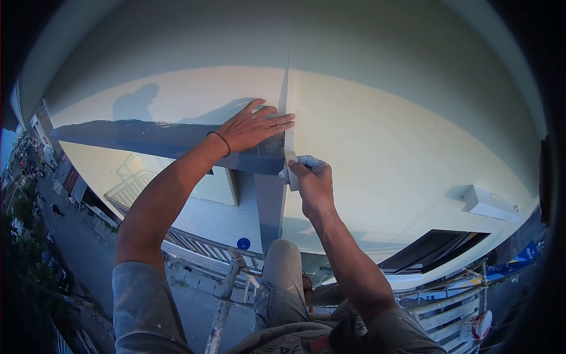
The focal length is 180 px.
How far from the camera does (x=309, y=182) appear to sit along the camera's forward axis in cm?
30.0

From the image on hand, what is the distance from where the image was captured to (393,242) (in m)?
0.918

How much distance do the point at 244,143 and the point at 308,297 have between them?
2.996 feet

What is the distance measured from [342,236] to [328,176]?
110 mm

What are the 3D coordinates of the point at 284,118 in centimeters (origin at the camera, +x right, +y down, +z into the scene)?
(1.9, -15.6, 42.5)

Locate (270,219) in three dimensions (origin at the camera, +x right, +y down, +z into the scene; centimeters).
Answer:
(-2.9, 16.7, 80.5)

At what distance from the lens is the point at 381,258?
45.73 inches

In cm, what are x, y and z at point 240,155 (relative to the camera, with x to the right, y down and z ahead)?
(-9.4, -6.6, 45.0)

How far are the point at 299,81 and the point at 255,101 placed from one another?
0.117 meters

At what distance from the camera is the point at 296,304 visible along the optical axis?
1.551 feet

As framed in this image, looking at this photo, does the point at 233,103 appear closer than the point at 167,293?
No

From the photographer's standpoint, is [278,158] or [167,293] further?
[278,158]

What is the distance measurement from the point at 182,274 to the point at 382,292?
8378 mm

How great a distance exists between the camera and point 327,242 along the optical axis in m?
0.315

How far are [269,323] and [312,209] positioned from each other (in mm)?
410

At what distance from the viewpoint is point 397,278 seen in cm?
184.2

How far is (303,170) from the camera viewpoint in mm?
316

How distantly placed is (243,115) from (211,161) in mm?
130

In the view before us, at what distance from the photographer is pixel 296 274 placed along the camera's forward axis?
51.8 centimetres

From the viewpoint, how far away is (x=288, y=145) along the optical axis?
0.427m
